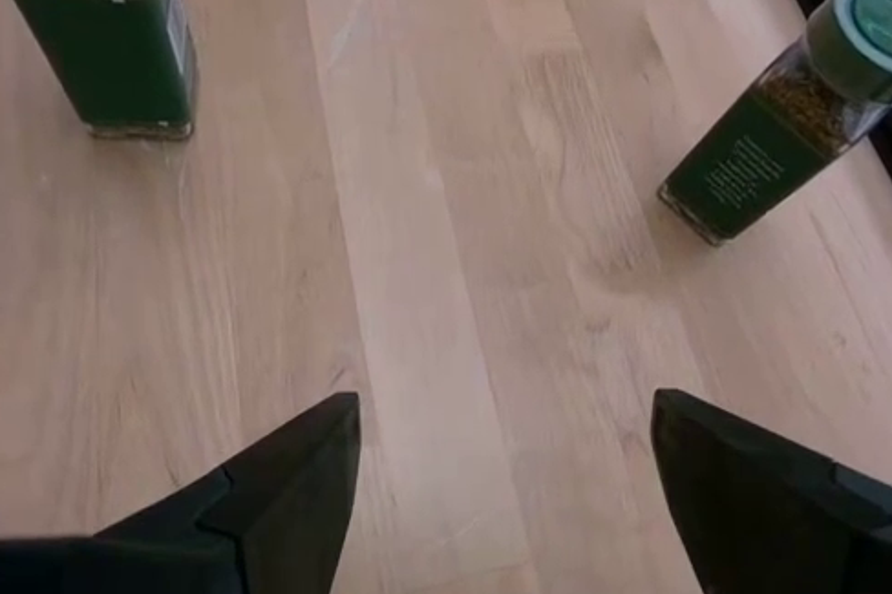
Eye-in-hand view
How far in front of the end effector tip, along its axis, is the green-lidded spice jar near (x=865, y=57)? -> It's 10.7 cm.
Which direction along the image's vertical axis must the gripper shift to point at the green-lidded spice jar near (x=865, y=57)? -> That's a move up.
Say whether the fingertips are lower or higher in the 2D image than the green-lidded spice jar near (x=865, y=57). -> The fingertips are lower in the 2D image.
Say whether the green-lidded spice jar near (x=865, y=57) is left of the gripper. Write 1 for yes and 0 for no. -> 0
